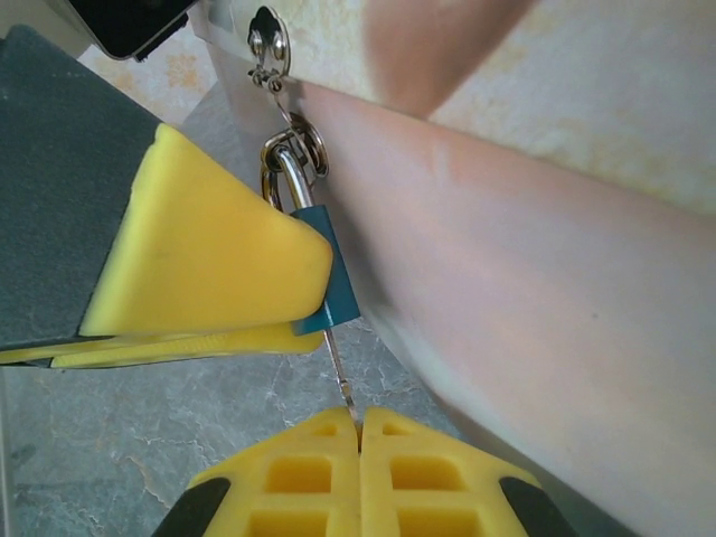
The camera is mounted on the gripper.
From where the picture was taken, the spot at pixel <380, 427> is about 8.1 cm away.
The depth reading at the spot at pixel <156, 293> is 6.6 cm.
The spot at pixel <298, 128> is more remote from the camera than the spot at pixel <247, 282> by 2.0 cm.
